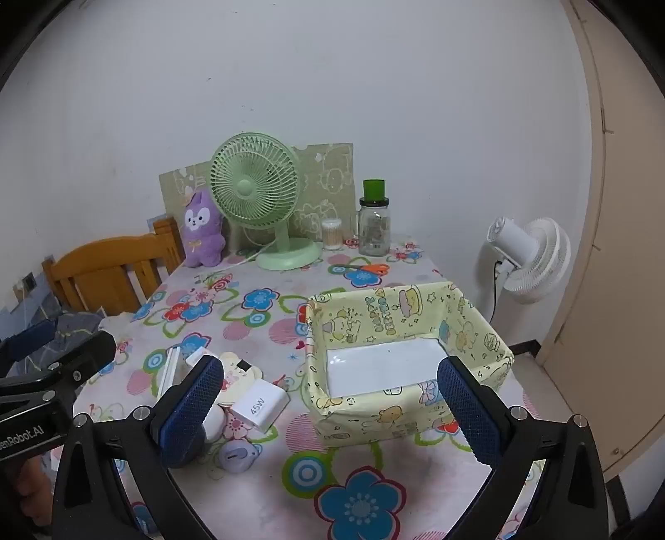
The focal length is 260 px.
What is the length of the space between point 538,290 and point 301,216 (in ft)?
2.36

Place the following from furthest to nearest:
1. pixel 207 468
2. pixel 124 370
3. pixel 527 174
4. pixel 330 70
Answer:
1. pixel 527 174
2. pixel 330 70
3. pixel 124 370
4. pixel 207 468

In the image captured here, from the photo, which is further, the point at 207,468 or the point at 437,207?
the point at 437,207

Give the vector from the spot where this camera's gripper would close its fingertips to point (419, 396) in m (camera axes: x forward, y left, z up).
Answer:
(0.053, -0.070, -0.053)

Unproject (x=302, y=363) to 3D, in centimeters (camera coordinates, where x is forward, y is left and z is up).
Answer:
(34.8, 3.9, -11.1)

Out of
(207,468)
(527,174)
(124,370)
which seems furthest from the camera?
(527,174)

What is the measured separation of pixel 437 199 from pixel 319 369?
66.6 cm

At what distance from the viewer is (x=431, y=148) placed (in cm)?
62.5

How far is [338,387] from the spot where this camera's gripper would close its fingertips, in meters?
0.19

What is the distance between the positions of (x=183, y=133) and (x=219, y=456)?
784 millimetres

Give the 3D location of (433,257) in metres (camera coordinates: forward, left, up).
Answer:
(0.799, -0.341, 0.089)

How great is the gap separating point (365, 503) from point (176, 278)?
2.203 ft

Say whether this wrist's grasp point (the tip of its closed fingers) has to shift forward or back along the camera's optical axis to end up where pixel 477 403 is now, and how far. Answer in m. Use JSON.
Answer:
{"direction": "back", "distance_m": 0.062}

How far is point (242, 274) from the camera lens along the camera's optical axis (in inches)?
23.57

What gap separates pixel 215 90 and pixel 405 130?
0.55m

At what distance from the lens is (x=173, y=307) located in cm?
49.3

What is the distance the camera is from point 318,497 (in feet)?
0.60

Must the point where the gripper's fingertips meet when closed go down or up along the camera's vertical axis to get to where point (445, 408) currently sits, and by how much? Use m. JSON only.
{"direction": "down", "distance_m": 0.079}

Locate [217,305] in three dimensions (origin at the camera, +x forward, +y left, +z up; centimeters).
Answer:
(48.8, 23.0, -4.2)

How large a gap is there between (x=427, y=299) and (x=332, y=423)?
0.21 metres

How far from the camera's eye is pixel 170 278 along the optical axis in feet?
2.04

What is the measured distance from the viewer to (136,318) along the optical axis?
0.46 metres

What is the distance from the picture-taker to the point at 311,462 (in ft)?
0.71

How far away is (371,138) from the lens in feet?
2.02

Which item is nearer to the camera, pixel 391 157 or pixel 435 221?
pixel 391 157

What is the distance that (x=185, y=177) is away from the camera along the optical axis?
0.63 meters

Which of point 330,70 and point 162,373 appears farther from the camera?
point 330,70
